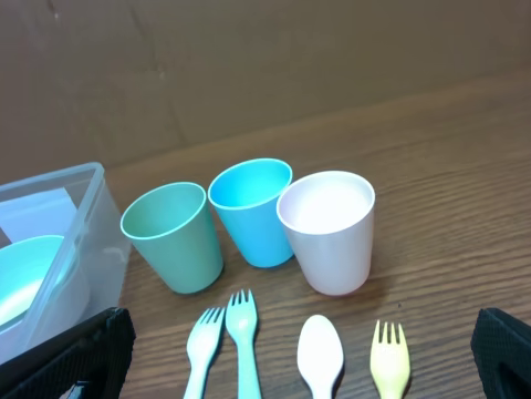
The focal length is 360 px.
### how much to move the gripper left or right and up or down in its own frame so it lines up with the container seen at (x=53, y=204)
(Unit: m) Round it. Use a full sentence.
The alignment correction needed for the container seen at (x=53, y=204) in the end effector's frame is 0.26 metres to the left and 0.09 metres down.

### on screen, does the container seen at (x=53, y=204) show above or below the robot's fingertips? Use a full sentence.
The container seen at (x=53, y=204) appears above the robot's fingertips in the photo.

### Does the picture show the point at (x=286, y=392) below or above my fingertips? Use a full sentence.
In the picture, the point at (x=286, y=392) is below the fingertips.

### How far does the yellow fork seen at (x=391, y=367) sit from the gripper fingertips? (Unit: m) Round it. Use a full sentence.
The yellow fork seen at (x=391, y=367) is located 0.17 metres from the end effector's fingertips.

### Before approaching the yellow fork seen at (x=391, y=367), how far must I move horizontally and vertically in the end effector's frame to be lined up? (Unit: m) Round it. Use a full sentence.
Aligning the claw with the yellow fork seen at (x=391, y=367) in the gripper's own frame takes 0.06 metres to the right and 0.13 metres down.

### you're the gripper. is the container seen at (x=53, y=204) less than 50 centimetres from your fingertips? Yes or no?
Yes.

